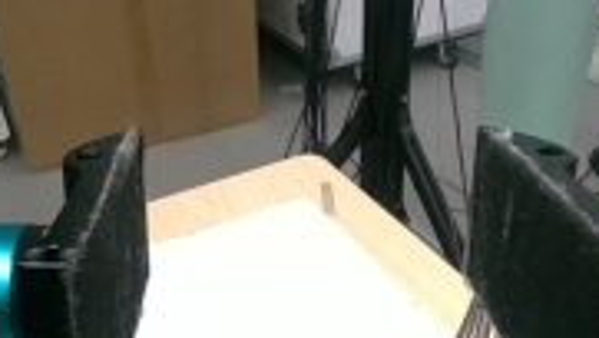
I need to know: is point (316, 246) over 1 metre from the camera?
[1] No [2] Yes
[1]

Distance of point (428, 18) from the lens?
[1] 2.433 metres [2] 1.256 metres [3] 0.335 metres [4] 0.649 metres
[1]

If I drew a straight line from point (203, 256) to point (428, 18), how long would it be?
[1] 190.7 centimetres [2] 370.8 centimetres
[1]

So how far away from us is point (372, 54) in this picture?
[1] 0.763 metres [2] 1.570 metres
[2]

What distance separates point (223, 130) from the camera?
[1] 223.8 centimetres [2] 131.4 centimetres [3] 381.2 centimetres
[1]

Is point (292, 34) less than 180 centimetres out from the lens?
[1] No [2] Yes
[1]

